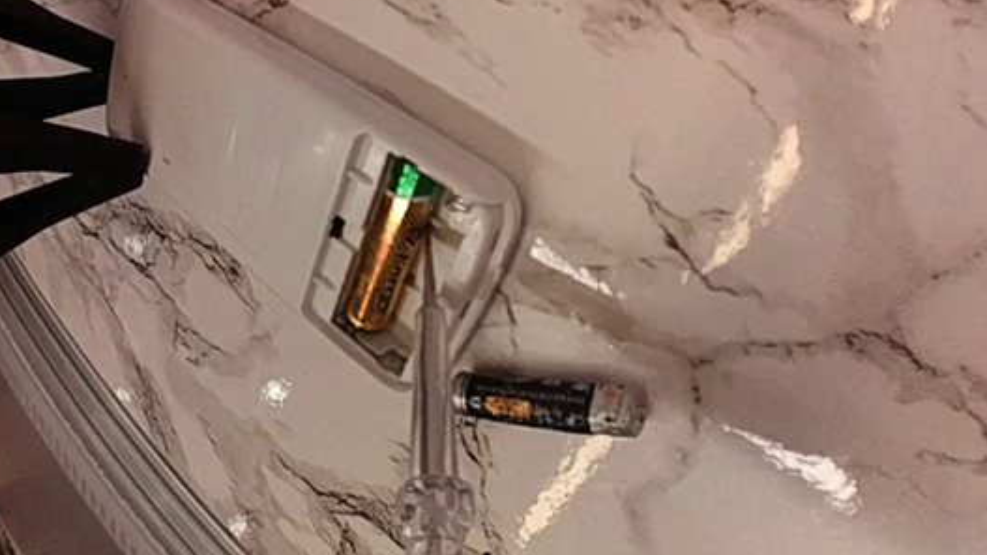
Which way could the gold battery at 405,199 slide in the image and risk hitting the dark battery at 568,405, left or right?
right
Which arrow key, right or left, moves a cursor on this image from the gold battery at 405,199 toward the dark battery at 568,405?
right
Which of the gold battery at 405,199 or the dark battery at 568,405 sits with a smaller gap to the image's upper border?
the gold battery
